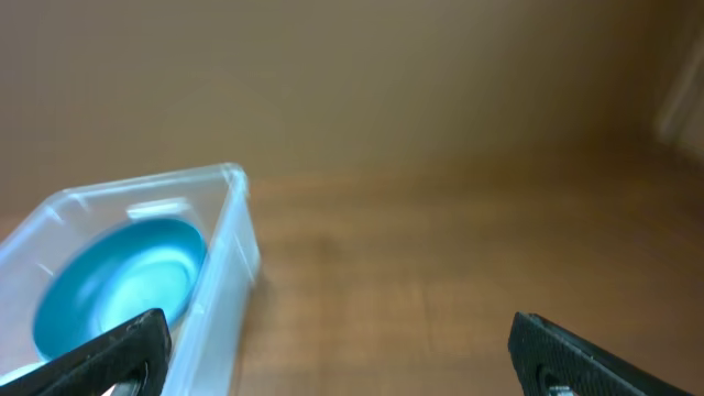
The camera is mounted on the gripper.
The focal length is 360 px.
The lateral move that lines the hand up with the container seen at <196, 196> is 0.21 m to the left.
Along where the gripper points, the separation between its tips and the container seen at <196, 196> is 0.36 m.
